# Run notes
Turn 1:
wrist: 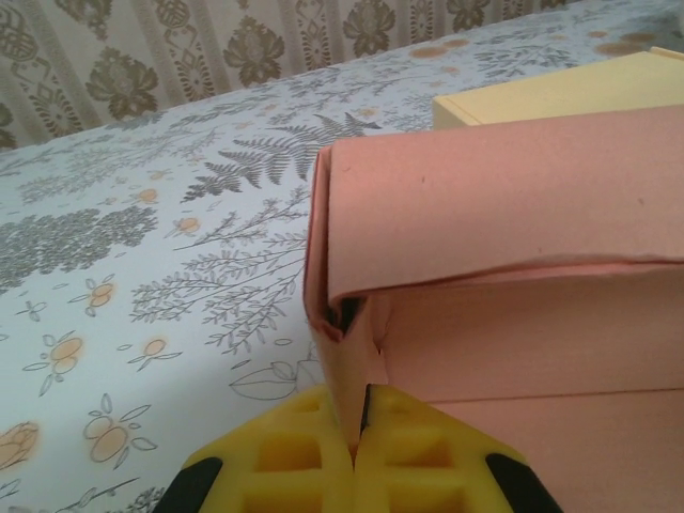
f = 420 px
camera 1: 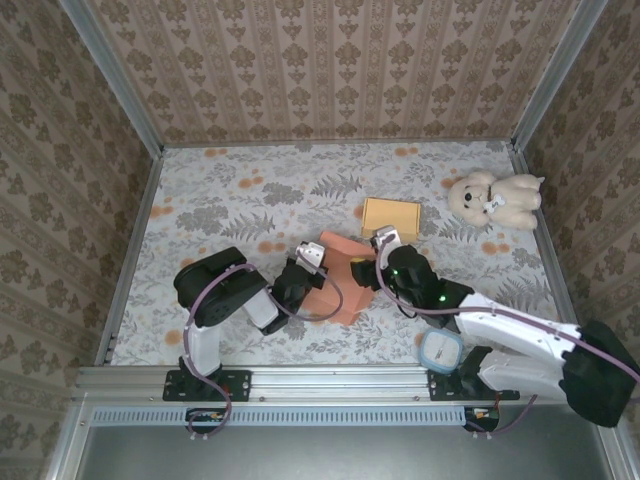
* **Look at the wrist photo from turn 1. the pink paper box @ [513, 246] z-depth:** 2.1 inches
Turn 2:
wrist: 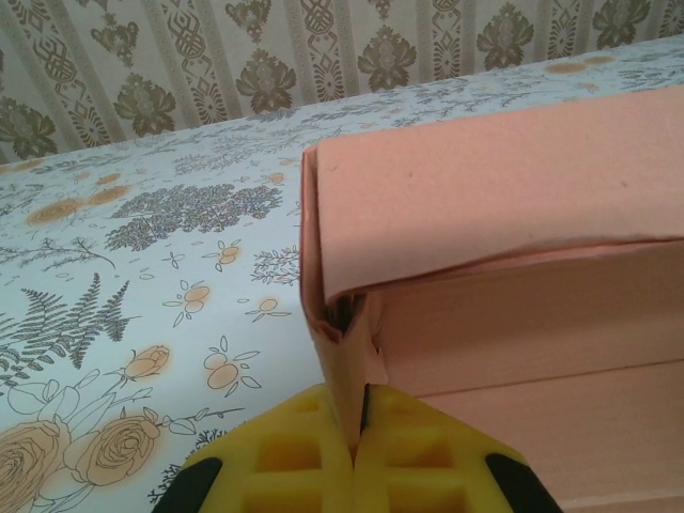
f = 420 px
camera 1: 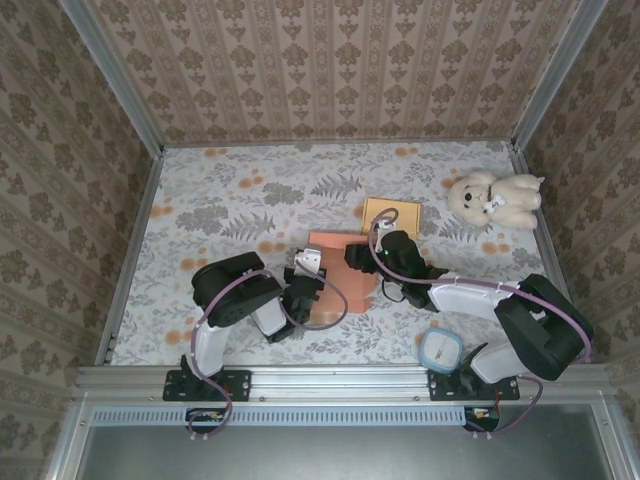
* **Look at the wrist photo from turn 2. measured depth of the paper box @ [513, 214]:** 2.2 inches
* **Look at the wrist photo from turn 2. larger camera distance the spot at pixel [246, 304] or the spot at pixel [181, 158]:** the spot at pixel [181, 158]
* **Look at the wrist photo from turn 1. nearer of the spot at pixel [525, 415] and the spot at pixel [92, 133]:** the spot at pixel [525, 415]
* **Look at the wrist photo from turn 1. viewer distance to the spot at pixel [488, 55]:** 16.7 inches
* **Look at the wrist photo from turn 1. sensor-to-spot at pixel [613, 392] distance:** 5.2 inches
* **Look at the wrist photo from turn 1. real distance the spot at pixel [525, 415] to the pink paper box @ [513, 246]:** 3.9 inches
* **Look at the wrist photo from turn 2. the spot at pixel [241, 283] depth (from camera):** 8.6 inches
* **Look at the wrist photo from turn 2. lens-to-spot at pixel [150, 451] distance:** 5.8 inches
